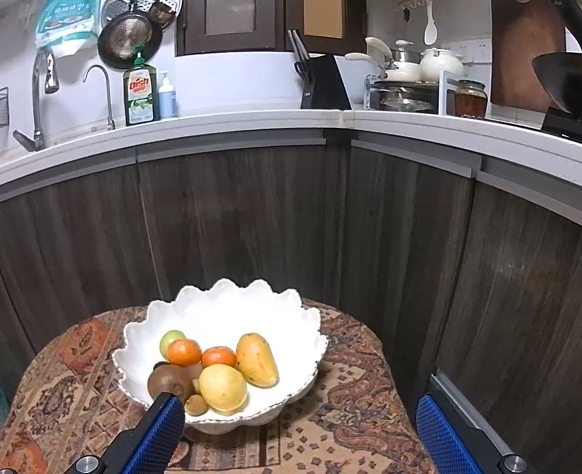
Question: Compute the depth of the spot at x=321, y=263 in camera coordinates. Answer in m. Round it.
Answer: 0.81 m.

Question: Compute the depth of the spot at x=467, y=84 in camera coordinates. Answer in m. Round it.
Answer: 0.81 m.

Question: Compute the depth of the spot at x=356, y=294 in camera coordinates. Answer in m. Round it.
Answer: 0.75 m.

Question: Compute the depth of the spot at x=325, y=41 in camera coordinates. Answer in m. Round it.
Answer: 1.21 m.

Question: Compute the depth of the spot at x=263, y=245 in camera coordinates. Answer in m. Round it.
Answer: 0.75 m.

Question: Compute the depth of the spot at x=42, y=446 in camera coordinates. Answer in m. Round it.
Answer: 0.27 m.

